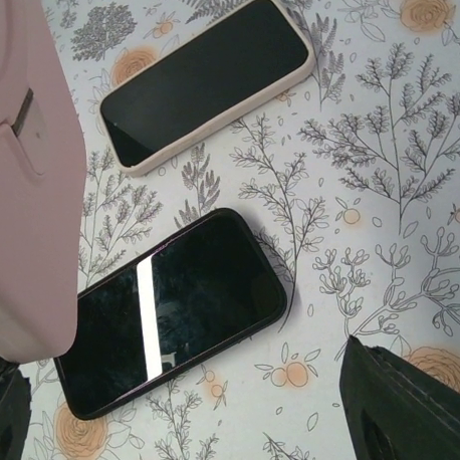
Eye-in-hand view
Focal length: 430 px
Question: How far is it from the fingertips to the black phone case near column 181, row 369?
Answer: approx. 161mm

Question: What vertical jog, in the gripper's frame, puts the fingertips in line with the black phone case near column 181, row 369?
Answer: down by 111mm

